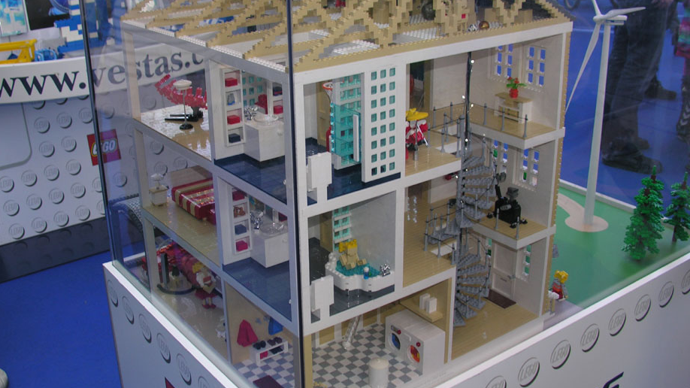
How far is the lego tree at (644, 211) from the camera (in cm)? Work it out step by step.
Opposite edges: (655, 170), (632, 259)
True size ≈ 19.1 cm
Size in the image = √((655 − 632)² + (259 − 170)²) = 92 px
Focal length ≈ 780 px
Depth = focal length × true size ÷ size in the image = 780 × 19.1 ÷ 92 = 161.9 cm
